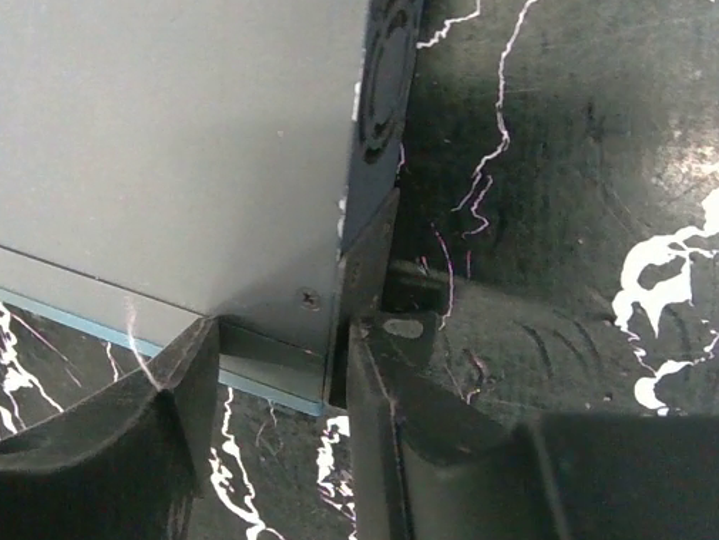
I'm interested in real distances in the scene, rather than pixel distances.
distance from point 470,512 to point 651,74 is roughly 117 millimeters
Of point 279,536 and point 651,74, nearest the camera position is point 651,74.
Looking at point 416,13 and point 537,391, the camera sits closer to point 416,13.
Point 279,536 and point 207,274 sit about 159 millimeters from each other.
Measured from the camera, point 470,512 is 49 millimeters away.
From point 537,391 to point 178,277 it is 106 millimeters.
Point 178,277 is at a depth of 146 millimeters.
